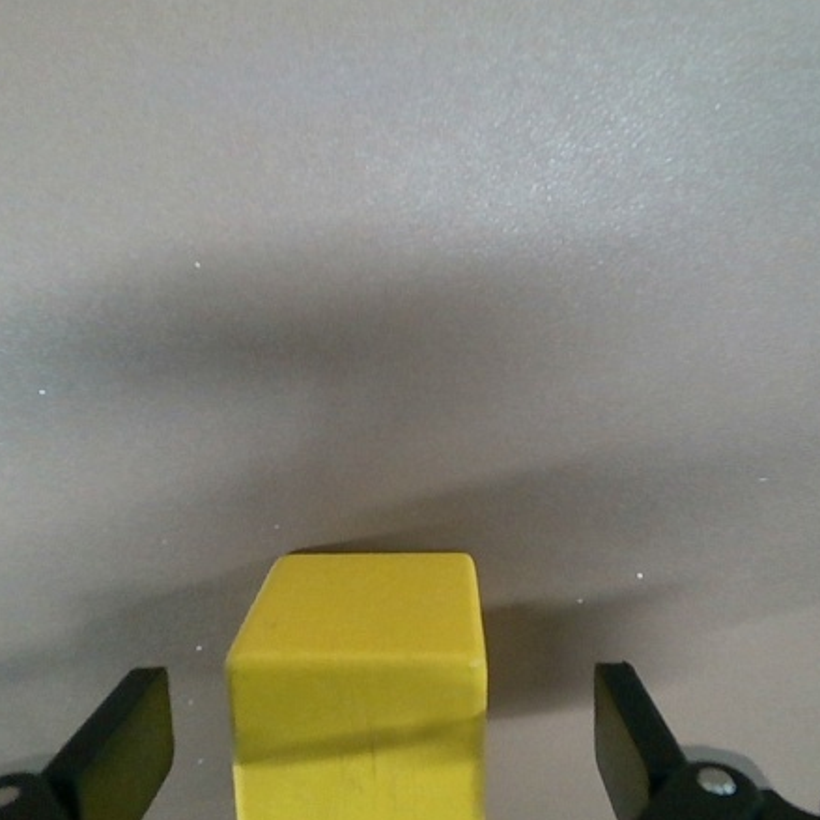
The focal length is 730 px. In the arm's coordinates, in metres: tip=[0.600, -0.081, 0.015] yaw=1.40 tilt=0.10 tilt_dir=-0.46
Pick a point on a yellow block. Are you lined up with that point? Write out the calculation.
Yellow block: at (357, 673)
Where the gripper would land: (382, 678)
Gap right in the picture ≈ -0.003 m
Gap up in the picture ≈ 0.016 m
Picture right, in the arm's axes = (cos(yaw), sin(yaw)) = (cos(1.40), sin(1.40)) = (0.170, 0.985)
Picture up, in the arm's axes = (-sin(yaw), cos(yaw)) = (-0.985, 0.170)
Move = gap right × picture right + gap up × picture up = -0.003 × (0.170, 0.985) + 0.016 × (-0.985, 0.170) = (-0.016, 0.000) m
Goal = tip + move = (0.600, -0.081) + (-0.016, 0.000) = (0.584, -0.081) m
Length of the move = √((-0.016)² + 0.000²) = 0.016 m
Lined up (within 0.02 m)? 0.016 < 0.02, so yes
